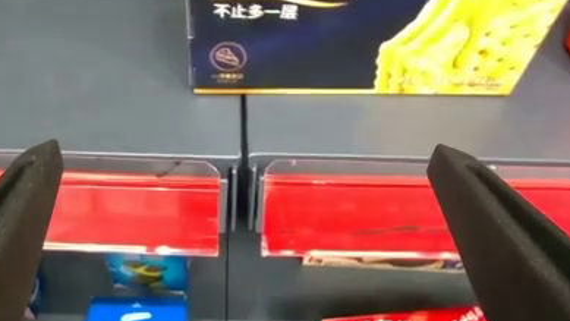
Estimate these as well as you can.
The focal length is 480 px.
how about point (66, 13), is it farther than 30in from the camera no
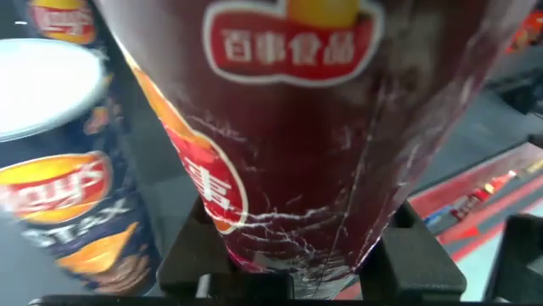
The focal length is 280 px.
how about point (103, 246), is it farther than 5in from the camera yes
